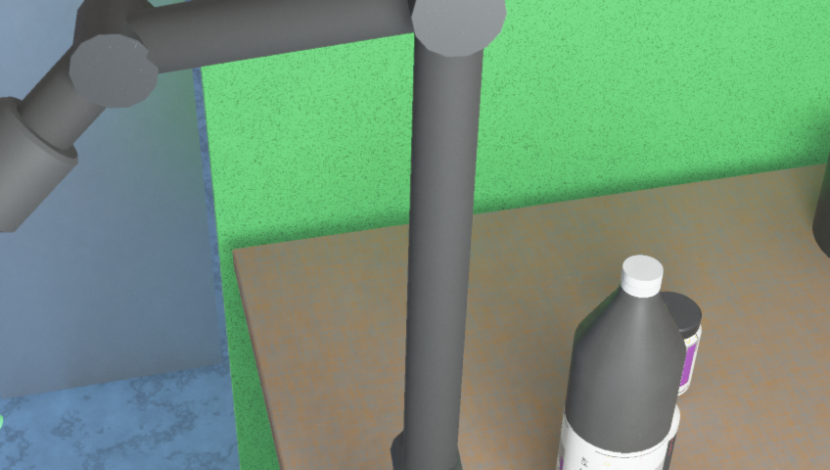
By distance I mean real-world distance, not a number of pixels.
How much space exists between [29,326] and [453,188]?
182.1cm

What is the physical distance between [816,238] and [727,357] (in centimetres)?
23.6

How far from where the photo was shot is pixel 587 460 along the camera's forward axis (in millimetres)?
1052

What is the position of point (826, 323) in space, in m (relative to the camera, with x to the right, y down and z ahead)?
(0.439, 0.094, 1.385)

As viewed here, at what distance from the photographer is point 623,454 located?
1.034m

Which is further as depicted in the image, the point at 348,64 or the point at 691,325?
the point at 348,64

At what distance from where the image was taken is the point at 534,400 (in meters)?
1.288

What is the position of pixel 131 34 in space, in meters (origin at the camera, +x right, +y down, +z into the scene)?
(-0.171, -0.121, 0.786)

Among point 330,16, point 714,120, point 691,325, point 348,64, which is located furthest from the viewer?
point 714,120

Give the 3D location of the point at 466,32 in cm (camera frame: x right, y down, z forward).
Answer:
(2.9, -11.4, 73.0)

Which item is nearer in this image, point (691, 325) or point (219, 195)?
point (691, 325)

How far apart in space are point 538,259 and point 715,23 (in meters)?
0.347

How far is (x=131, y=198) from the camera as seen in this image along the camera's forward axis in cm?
233.3

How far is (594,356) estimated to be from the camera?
0.994 meters

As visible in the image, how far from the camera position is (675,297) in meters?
1.269

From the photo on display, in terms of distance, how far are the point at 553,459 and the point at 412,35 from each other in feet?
1.587

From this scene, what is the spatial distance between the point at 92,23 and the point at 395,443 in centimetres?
41.0

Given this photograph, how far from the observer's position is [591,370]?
99.6 centimetres

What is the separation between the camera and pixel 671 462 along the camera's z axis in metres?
1.230

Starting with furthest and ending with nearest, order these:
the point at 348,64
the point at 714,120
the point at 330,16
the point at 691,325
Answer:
the point at 714,120 > the point at 348,64 > the point at 691,325 > the point at 330,16

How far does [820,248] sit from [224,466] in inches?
52.17

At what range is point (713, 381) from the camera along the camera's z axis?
1.314m
